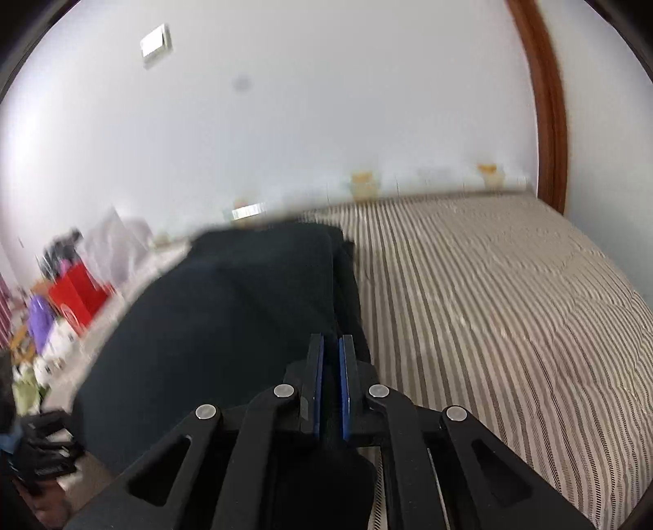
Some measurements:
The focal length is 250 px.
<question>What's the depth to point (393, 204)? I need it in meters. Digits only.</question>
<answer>0.420</answer>
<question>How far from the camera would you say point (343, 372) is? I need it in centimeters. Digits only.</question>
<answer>9.0</answer>
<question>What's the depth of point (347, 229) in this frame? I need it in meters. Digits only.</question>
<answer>0.378</answer>
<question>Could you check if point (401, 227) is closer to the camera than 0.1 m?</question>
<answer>No.</answer>
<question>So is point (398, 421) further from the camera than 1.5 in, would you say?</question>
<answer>Yes.</answer>
